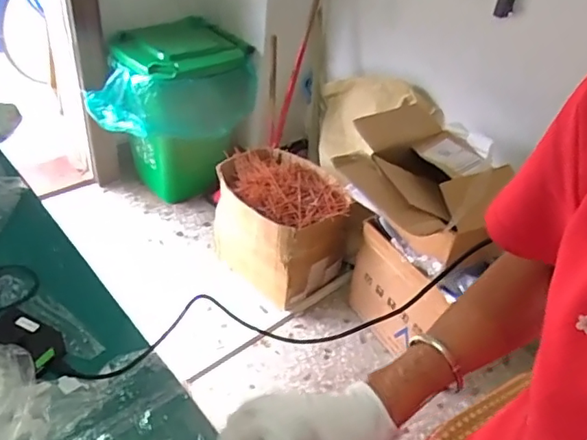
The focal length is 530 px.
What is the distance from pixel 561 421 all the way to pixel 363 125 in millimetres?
1399

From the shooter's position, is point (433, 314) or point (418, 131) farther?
point (418, 131)

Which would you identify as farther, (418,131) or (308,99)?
(308,99)

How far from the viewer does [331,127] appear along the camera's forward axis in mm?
1882

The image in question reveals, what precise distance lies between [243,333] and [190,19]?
122.4cm

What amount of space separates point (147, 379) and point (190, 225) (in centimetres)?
138.7

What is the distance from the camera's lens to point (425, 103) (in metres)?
1.75

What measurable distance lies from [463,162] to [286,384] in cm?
78.3

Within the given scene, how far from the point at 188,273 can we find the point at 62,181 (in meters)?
0.70

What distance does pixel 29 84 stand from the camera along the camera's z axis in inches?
92.55

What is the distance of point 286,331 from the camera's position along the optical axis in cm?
158.2

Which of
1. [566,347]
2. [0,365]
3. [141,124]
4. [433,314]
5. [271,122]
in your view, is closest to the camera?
[566,347]

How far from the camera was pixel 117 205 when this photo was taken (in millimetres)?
1896

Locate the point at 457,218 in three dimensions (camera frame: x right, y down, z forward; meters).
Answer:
(0.379, -0.004, 1.234)

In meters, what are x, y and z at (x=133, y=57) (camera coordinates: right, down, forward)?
(-0.496, -0.502, 1.622)

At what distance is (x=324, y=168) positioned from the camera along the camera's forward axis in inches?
69.07

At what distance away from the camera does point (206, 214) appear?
76.91 inches

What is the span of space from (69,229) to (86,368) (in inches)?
52.66

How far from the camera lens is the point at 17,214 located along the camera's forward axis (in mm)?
728

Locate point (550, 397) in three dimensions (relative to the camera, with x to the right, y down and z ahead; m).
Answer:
(0.126, 0.087, 0.264)

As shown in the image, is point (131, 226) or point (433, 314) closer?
point (433, 314)

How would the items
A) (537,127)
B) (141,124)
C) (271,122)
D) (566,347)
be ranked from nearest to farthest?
(566,347) < (141,124) < (537,127) < (271,122)

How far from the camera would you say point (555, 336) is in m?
0.26
